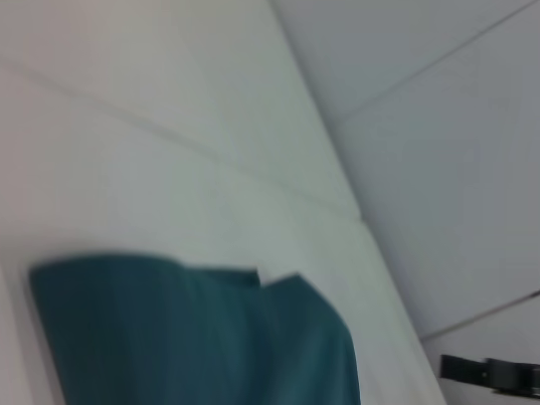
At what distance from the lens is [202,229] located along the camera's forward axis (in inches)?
20.15

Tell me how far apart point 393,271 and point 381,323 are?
0.189m

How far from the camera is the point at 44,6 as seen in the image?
48.5cm

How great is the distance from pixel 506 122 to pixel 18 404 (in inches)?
31.28

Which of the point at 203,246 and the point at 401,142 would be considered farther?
the point at 401,142

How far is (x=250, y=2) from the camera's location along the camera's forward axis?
1.002 metres

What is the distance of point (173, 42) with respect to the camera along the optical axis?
2.166 feet

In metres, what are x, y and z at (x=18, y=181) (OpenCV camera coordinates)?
(-0.147, -0.012, 0.363)

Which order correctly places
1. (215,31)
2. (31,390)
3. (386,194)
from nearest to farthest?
(31,390) → (215,31) → (386,194)

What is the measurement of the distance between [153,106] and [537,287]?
0.593 m

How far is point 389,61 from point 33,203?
29.85 inches

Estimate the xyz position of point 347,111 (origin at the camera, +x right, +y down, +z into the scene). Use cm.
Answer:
(13.0, -15.3, 102.8)

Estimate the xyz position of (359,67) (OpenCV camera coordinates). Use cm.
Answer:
(14.9, -22.5, 103.0)

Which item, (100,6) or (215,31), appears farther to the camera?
(215,31)

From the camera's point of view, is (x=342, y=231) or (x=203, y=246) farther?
(x=342, y=231)

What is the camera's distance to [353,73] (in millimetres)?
1034

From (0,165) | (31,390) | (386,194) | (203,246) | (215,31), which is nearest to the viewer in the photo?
(31,390)

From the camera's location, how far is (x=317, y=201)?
0.792 meters

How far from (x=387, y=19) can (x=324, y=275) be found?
523 mm

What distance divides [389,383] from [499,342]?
0.248 m

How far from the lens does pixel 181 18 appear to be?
71.4 centimetres

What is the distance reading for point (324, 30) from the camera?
42.21 inches

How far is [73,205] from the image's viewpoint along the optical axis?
393 millimetres
